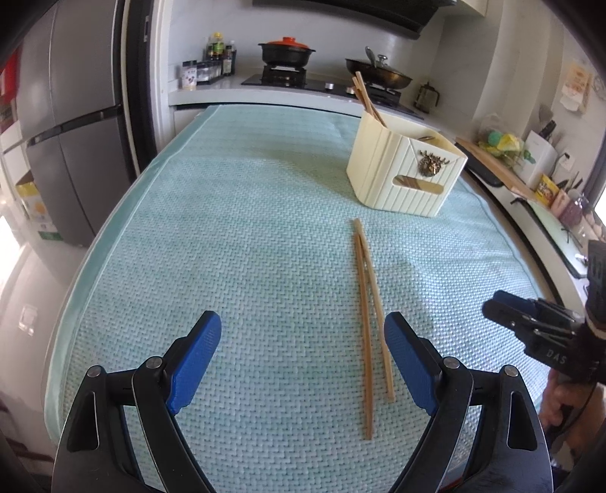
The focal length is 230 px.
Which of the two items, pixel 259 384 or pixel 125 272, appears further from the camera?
pixel 125 272

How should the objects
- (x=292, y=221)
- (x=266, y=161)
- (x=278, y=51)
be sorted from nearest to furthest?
(x=292, y=221) → (x=266, y=161) → (x=278, y=51)

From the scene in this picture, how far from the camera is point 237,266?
9.30 inches

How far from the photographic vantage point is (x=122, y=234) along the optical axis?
0.24m

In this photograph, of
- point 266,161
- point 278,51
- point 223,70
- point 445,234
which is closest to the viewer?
point 445,234

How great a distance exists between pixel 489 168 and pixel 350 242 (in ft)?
2.00

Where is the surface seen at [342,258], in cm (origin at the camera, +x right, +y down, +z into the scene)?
(4.8, 0.8, 26.5)

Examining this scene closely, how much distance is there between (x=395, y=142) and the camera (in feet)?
0.85

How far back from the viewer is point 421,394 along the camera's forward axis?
66 mm

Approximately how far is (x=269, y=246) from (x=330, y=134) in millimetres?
424

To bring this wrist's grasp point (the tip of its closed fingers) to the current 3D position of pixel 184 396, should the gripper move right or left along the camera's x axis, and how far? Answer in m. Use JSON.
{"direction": "left", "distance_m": 0.042}

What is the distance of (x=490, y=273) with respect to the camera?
29.3 centimetres

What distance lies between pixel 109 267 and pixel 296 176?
0.30 metres

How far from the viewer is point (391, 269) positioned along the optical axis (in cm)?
26.2

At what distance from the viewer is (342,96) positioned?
2.362 ft

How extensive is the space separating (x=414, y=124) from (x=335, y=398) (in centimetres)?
43.4

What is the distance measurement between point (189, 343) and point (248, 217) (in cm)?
22.1

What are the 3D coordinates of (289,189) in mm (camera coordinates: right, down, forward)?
(-16, -91, 342)

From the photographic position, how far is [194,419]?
12.9cm

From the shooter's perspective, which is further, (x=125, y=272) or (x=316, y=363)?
(x=125, y=272)

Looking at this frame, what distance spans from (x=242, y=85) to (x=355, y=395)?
91.3cm

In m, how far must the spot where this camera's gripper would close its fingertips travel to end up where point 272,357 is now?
0.07

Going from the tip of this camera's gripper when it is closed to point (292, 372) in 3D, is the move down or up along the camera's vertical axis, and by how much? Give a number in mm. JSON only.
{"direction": "down", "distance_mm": 63}

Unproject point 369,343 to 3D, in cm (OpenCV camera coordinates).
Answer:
(6.2, 8.3, 19.3)

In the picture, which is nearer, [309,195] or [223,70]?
[309,195]

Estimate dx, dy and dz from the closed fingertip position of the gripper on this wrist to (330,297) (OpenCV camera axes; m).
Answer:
(0.029, 0.012, 0.097)

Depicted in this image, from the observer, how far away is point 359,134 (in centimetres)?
34.1
